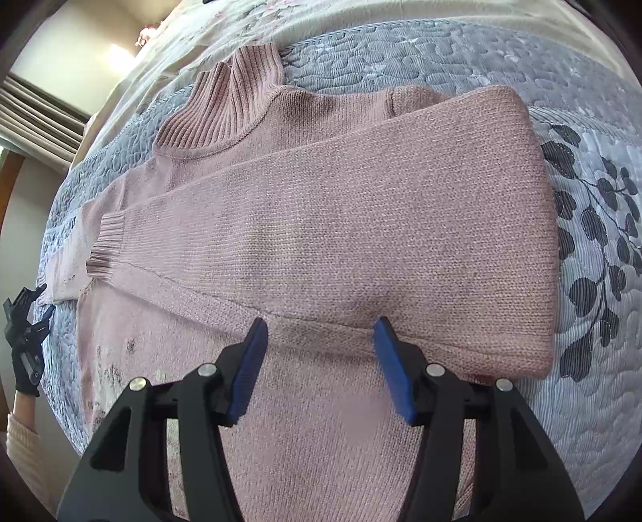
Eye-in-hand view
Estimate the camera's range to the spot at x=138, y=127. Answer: 0.268 metres
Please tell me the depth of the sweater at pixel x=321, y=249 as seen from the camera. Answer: 0.140 metres
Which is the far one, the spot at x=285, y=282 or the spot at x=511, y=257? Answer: the spot at x=285, y=282
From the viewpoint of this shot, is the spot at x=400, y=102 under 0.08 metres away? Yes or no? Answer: no
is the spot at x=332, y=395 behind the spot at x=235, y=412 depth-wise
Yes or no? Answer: yes
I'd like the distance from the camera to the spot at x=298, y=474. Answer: 0.110 metres
